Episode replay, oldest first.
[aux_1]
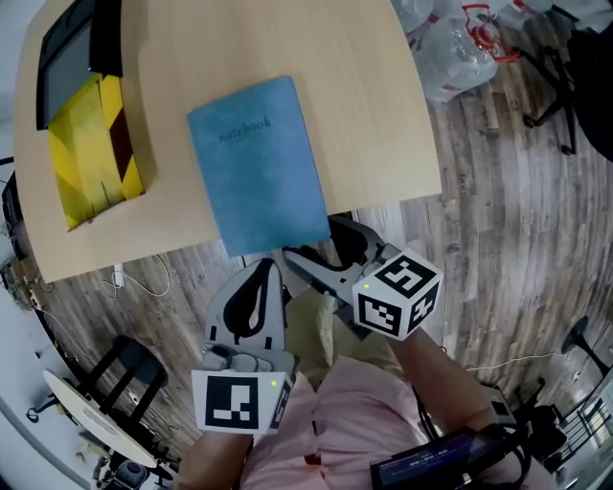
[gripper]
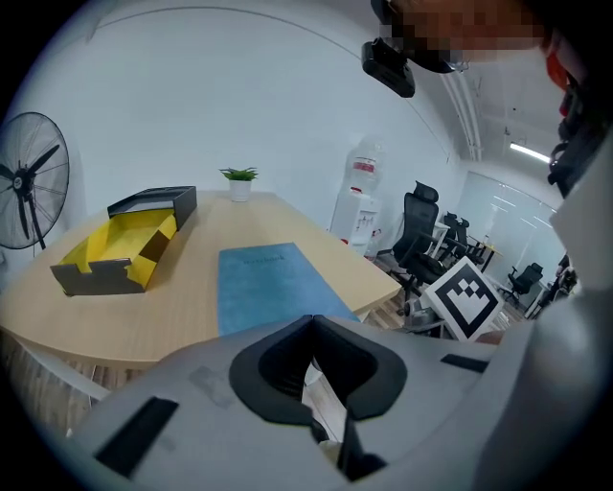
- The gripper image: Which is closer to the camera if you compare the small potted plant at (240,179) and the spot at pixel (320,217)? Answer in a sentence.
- Of the small potted plant at (240,179) and the spot at pixel (320,217), the camera is closer to the small potted plant at (240,179).
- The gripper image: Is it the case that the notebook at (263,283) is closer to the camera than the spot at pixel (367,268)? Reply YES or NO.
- YES
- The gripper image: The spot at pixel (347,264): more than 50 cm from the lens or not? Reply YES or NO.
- NO
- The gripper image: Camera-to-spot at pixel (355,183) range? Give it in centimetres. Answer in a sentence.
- The camera sees the spot at pixel (355,183) at a depth of 114.3 cm.
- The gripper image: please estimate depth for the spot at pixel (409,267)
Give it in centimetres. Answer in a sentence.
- The distance between the lens and the spot at pixel (409,267) is 111.7 cm.
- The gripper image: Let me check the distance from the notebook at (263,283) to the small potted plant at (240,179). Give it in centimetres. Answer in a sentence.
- The notebook at (263,283) and the small potted plant at (240,179) sit about 56.4 cm from each other.
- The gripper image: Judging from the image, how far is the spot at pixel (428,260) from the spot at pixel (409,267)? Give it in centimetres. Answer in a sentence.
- The segment joining the spot at pixel (428,260) and the spot at pixel (409,267) has a length of 19.7 cm.
